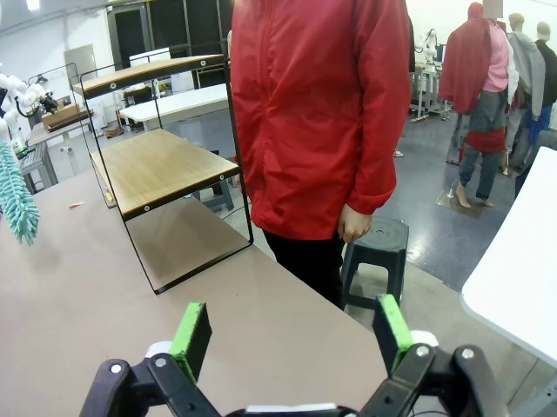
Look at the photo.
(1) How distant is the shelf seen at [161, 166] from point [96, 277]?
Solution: 25.5cm
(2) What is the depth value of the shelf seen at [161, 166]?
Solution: 53.9cm
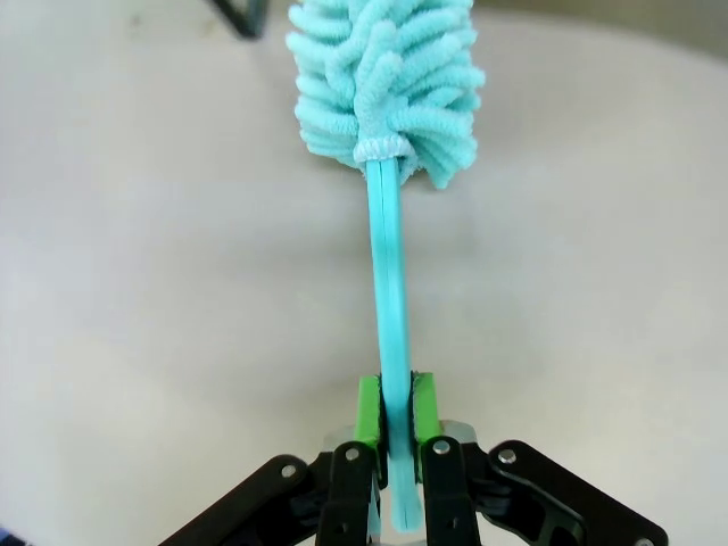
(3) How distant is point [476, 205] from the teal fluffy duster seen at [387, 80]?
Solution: 9.1cm
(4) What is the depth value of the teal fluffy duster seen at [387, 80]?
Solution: 11.9cm
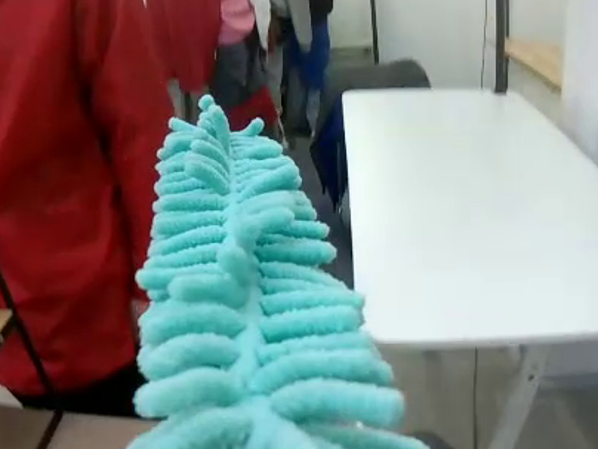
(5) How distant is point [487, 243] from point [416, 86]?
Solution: 165.3cm
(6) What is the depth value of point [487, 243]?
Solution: 84.5cm
